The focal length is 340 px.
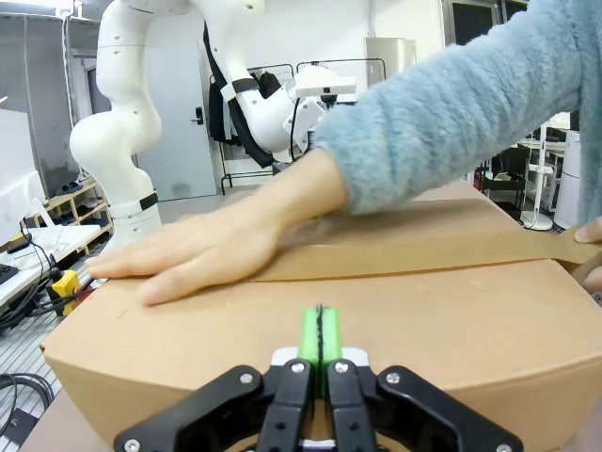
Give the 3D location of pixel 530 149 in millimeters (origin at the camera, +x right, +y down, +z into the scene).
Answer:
(1922, -702, 2283)

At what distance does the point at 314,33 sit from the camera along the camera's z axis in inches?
138.35

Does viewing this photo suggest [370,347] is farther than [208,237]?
No

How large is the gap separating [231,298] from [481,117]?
245 millimetres

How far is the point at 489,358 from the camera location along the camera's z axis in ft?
0.439

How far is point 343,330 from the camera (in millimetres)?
158

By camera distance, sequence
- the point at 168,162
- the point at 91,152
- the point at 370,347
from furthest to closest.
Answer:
the point at 168,162 > the point at 91,152 > the point at 370,347

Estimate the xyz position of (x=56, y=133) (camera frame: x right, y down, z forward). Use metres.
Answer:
(-2.465, -1.007, 2.639)

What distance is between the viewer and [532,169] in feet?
7.653

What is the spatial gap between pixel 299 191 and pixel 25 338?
0.720 metres

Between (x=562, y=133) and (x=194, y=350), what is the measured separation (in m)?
3.972

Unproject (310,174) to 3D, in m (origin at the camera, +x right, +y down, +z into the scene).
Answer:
(0.007, -0.044, 0.250)

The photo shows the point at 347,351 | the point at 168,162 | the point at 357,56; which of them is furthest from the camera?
the point at 168,162

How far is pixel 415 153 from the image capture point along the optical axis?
0.816 feet

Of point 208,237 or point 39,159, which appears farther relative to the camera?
point 39,159

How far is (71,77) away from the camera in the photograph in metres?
2.699

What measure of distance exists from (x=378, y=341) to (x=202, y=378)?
85 mm

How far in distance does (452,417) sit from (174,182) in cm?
439.0

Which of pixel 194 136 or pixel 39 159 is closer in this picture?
pixel 39 159

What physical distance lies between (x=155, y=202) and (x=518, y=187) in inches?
107.84

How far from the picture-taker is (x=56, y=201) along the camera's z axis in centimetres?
238.8

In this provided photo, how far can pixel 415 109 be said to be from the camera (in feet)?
0.815

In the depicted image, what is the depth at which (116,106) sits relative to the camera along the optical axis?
2.000 feet
